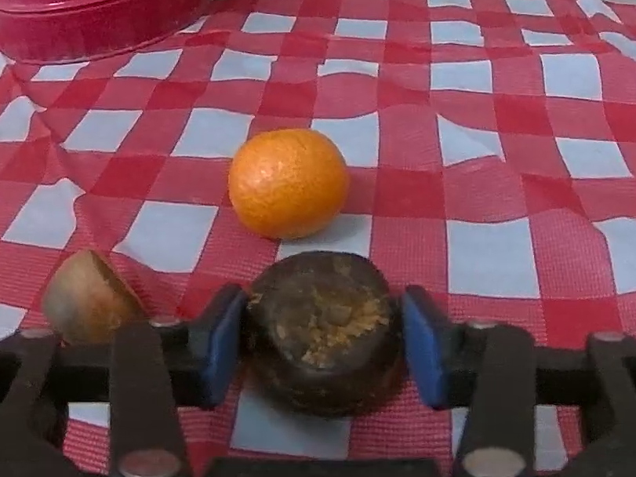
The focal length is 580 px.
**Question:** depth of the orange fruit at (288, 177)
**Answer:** 0.18 m

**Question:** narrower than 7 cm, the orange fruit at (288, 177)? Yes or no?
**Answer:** Yes

